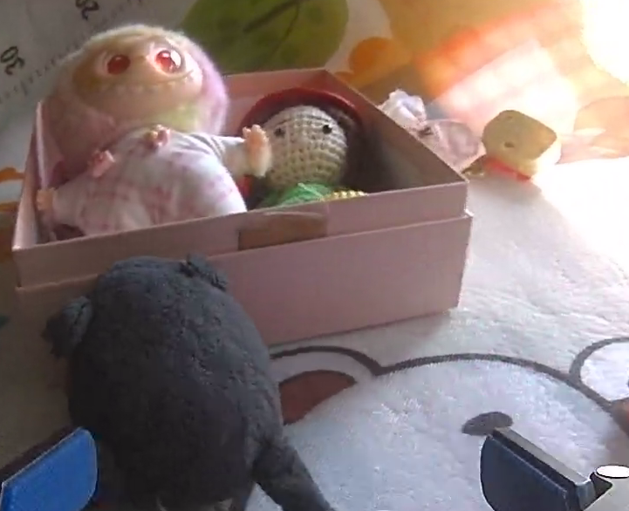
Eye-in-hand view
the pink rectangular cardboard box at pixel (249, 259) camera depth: 26.2 centimetres.
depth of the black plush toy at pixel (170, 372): 18.7 centimetres.
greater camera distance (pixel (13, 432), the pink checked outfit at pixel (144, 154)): The pink checked outfit at pixel (144, 154).
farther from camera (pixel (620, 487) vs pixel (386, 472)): Pixel (386, 472).
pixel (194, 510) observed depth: 21.3 centimetres.
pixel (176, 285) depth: 20.8 centimetres.
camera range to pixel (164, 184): 27.8 centimetres.
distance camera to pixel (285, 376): 27.5 centimetres.
